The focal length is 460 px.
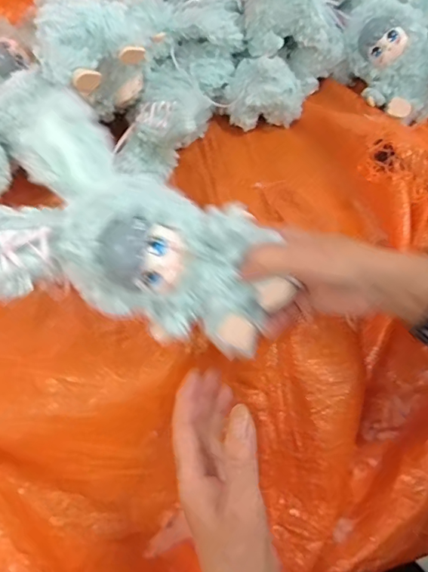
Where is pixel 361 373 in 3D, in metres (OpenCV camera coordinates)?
(0.126, 0.073, 0.389)

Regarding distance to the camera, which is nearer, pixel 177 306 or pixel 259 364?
pixel 177 306

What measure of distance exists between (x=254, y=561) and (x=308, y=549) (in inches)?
4.44

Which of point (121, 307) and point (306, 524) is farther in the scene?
point (306, 524)

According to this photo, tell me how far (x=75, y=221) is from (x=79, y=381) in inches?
5.29

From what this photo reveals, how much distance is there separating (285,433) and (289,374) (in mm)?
48

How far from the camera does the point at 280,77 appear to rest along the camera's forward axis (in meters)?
0.483

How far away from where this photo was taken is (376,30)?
0.496 m

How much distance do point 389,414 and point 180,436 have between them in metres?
0.217

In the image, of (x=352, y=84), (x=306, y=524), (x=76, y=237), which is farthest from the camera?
(x=352, y=84)

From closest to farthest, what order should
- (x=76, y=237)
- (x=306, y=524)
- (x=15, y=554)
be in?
1. (x=76, y=237)
2. (x=15, y=554)
3. (x=306, y=524)

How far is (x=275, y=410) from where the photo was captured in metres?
0.395

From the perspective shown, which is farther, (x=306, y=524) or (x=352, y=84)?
(x=352, y=84)

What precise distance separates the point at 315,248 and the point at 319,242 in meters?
0.010

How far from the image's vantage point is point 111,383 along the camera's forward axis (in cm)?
37.0

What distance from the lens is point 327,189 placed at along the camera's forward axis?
46.2 cm

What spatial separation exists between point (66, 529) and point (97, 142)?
302 mm

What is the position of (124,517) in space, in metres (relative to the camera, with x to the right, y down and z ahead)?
(-0.073, 0.191, 0.412)

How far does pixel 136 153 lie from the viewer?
477 millimetres

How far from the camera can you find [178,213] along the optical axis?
0.301m

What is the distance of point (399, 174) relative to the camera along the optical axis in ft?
1.324

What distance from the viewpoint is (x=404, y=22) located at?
1.585ft

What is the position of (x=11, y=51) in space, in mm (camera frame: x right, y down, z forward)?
(-241, -283, 544)
